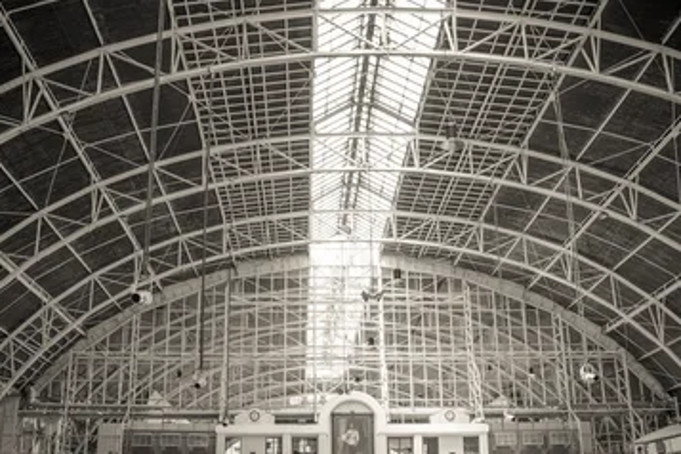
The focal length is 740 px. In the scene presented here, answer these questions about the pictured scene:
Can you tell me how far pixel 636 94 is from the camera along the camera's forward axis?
27.6 metres

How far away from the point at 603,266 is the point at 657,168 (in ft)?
33.4

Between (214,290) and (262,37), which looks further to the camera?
(214,290)

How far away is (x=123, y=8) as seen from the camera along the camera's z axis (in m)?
21.7

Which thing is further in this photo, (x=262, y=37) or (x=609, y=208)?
(x=609, y=208)

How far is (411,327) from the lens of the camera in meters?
46.0

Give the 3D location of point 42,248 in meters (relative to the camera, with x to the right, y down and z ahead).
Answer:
(-13.51, 1.00, 32.99)

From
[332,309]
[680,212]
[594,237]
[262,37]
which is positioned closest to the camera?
[262,37]

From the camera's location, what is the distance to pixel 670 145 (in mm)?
29721

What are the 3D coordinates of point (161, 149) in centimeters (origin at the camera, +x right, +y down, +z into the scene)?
(-756, -325, 3085)

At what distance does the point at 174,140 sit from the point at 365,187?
1326 centimetres

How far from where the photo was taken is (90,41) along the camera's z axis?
74.7ft

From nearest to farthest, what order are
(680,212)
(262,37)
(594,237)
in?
(262,37) < (680,212) < (594,237)

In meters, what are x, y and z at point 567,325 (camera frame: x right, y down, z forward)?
(13.92, 6.05, 46.48)

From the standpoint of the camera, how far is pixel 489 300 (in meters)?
47.1

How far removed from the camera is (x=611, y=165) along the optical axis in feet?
107

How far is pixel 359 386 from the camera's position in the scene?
46.5 metres

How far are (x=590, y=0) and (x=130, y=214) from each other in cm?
2165

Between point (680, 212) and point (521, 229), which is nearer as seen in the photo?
point (680, 212)

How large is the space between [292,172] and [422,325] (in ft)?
57.0

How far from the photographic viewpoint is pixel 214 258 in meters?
43.9

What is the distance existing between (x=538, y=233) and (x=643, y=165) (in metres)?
10.3

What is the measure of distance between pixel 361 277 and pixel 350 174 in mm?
8666
